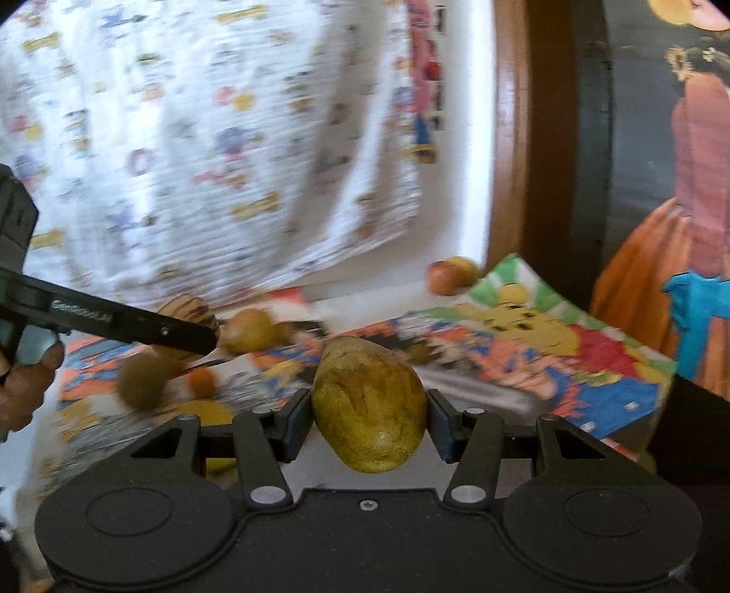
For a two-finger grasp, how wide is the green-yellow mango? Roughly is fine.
46 millimeters

